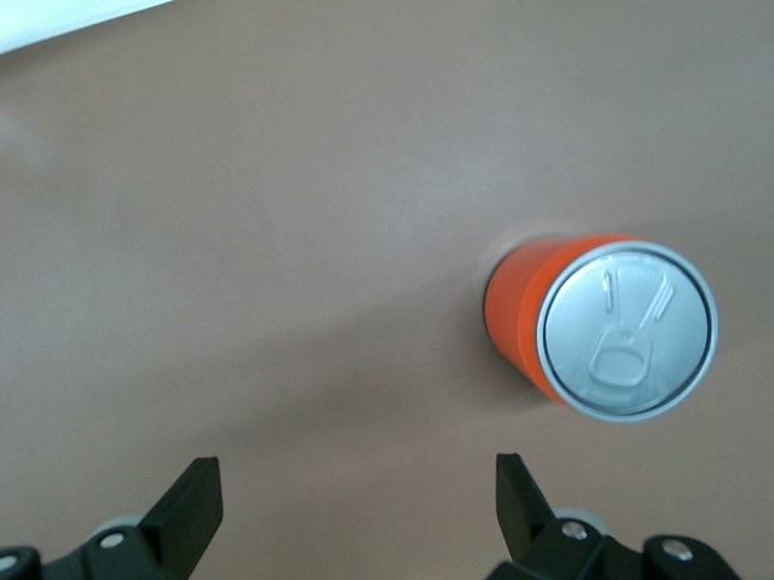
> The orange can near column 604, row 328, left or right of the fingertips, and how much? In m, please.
0.206 m to the right
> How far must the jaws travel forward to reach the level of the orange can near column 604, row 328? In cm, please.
25.6 cm
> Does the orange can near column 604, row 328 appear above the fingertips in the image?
yes
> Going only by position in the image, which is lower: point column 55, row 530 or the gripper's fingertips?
point column 55, row 530
